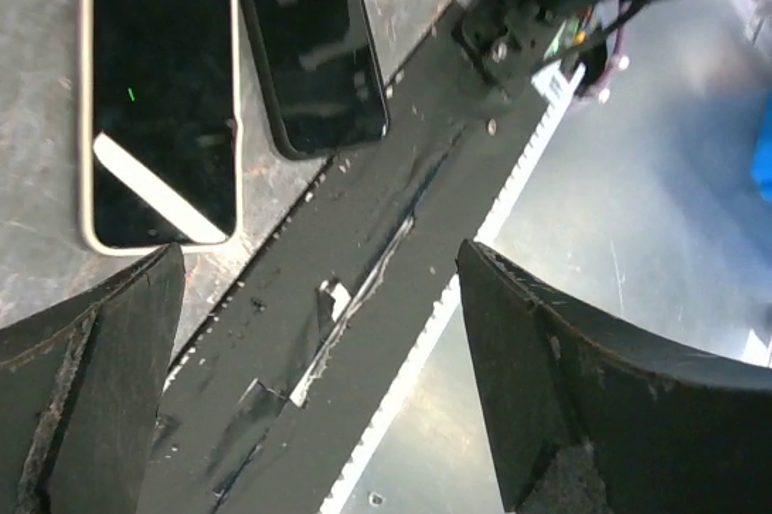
**How far off is the cream-cased phone near (159, 116) from the hand's fingertips? No need to be exact.**
Approx. 15 cm

**How far is the black phone near (305, 24) displaced sideways from the gripper fingers? No need to be exact.**
Left by 1 cm

**How far from the camera would you say the black rail near (347, 272) is? No need to be exact.**
Approx. 32 cm

**How far is the black phone near (305, 24) beyond where the jaws currently end, along the gripper axis? No need to be exact.**
Approx. 19 cm

